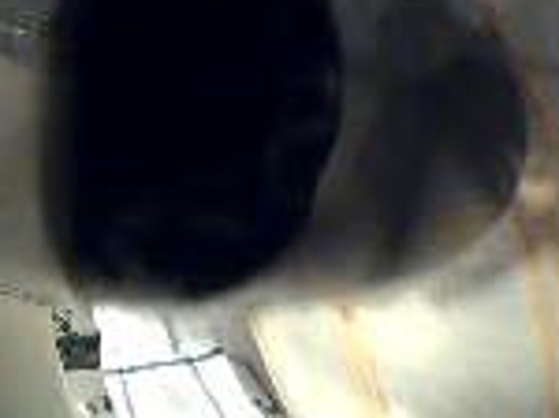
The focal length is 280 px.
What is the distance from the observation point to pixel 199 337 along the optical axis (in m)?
0.138

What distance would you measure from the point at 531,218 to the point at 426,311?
37 millimetres

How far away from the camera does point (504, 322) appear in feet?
0.176

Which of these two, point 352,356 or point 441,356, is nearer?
point 441,356

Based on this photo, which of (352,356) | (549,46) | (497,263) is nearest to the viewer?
(549,46)

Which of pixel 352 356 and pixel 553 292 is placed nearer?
pixel 553 292

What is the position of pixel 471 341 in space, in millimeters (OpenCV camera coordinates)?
(45, 38, 61)

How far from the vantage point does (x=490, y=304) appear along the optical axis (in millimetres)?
56

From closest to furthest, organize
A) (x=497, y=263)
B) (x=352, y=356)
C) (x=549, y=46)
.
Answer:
(x=549, y=46)
(x=497, y=263)
(x=352, y=356)

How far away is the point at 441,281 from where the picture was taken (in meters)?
0.065

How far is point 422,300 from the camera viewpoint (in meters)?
0.070

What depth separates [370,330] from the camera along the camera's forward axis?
3.42 inches

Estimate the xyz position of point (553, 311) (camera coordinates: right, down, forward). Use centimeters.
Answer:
(5.5, 2.9, 4.4)

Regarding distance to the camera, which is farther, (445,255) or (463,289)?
(463,289)

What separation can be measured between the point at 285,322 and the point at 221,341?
0.037 meters

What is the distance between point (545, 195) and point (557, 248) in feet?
0.039

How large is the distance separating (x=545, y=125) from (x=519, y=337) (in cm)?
5.0

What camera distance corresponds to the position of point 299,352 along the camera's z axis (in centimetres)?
12.0

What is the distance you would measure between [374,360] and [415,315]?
0.085 feet

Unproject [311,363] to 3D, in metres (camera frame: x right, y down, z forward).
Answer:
(0.010, 0.064, 0.115)

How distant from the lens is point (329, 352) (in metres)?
0.105

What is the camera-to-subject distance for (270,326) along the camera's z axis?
0.134 meters

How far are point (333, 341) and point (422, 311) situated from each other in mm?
41
